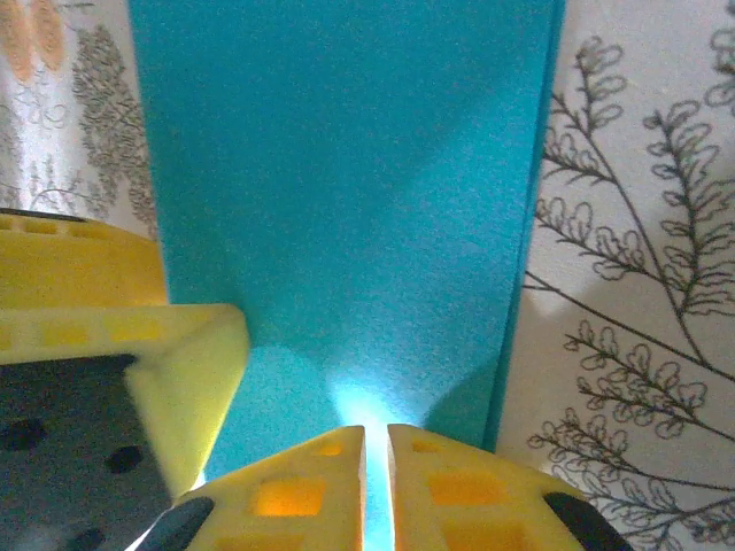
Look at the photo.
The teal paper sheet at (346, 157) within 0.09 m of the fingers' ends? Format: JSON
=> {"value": true}
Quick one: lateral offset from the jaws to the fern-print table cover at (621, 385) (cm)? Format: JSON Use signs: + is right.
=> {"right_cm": 4}
